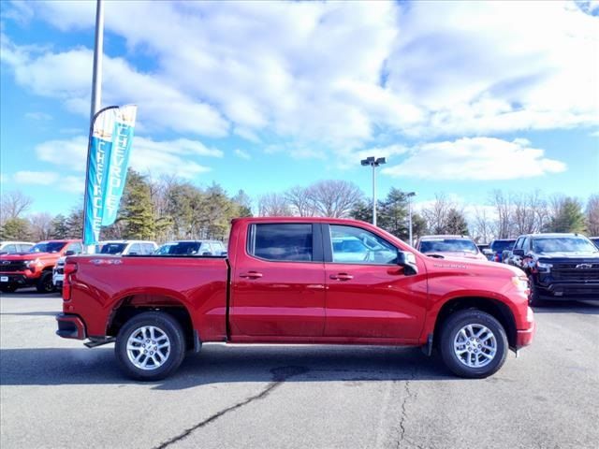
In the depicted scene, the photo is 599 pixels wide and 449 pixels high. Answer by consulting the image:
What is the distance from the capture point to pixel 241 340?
5297 millimetres

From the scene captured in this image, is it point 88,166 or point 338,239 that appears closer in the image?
point 338,239

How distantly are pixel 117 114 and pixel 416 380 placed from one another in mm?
9882

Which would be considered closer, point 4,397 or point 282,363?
point 4,397

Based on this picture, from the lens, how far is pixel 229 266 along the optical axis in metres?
5.28

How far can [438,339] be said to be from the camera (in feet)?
17.4

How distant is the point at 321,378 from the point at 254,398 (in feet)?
3.23

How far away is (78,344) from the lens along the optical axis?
720 cm

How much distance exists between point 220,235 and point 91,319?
52905mm

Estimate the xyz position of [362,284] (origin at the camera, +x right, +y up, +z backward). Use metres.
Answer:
(0.74, -0.71, -5.16)

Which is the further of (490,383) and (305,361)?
(305,361)

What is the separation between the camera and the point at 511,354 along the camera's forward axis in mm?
6195

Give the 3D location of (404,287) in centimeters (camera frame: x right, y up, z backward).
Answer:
(124, -75, -518)

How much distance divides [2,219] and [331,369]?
254ft

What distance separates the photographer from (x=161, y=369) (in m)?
5.21

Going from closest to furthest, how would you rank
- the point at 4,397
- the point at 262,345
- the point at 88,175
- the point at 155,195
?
the point at 4,397 → the point at 262,345 → the point at 88,175 → the point at 155,195

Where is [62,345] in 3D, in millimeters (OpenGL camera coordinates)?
(-3857, -1970, -7125)

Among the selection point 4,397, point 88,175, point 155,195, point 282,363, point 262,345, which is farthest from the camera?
point 155,195

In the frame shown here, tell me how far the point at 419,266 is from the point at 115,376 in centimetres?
398

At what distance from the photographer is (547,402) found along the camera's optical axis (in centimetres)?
435

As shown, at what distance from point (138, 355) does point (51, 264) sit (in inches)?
514

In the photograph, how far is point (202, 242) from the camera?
15617 mm

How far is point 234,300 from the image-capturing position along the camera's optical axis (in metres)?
5.21
